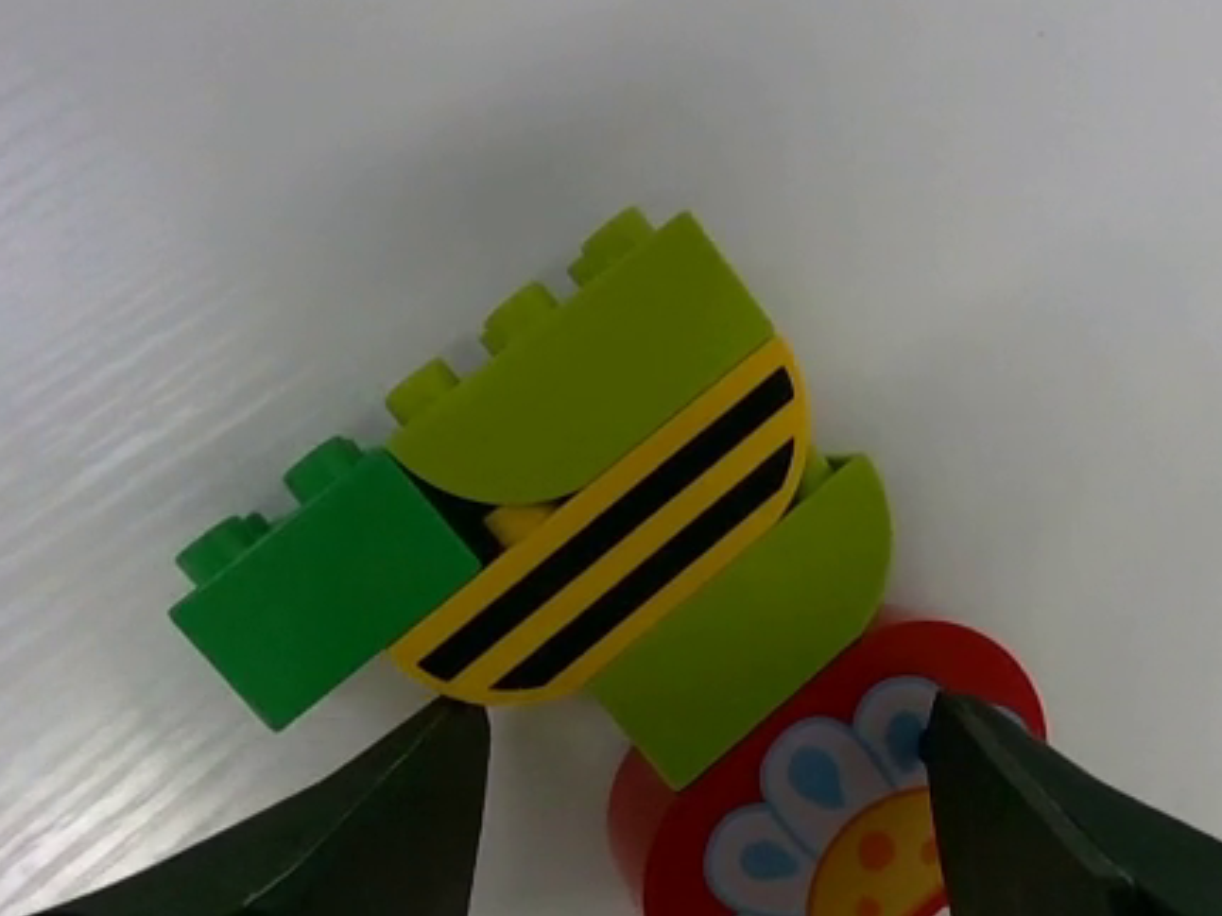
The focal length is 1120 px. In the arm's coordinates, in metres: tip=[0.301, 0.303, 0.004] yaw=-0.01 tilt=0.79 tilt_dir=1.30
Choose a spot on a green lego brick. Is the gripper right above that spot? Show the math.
Green lego brick: at (296, 599)
Where the gripper would land: (702, 734)
Error right in the picture ≈ -0.050 m
Error up in the picture ≈ 0.020 m
Picture right, in the arm's axes = (cos(yaw), sin(yaw)) = (cos(-0.01), sin(-0.01)) = (1.000, -0.010)
Picture up, in the arm's axes = (-sin(yaw), cos(yaw)) = (0.010, 1.000)
Move = error right * picture right + error up * picture up = -0.050 * (1.000, -0.010) + 0.020 * (0.010, 1.000) = (-0.050, 0.021) m
Target = tip + move = (0.301, 0.303) + (-0.050, 0.021) = (0.251, 0.324) m
Length of the move = sqrt((-0.050)^2 + 0.021^2) = 0.054 m
Lined up (within 0.02 m)? 0.054 >= 0.02, so no
